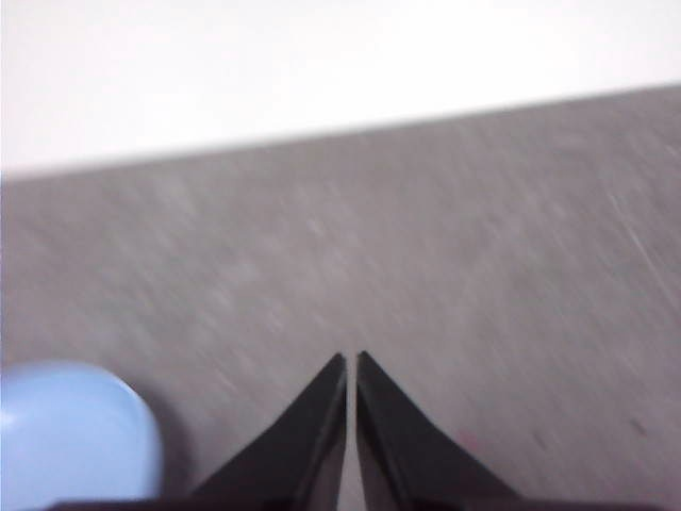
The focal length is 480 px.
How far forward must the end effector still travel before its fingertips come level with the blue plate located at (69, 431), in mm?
137 mm
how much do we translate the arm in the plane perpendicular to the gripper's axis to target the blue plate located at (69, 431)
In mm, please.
left: 176 mm, down: 141 mm
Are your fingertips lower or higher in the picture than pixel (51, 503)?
higher
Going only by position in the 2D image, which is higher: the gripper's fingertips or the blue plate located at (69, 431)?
the gripper's fingertips
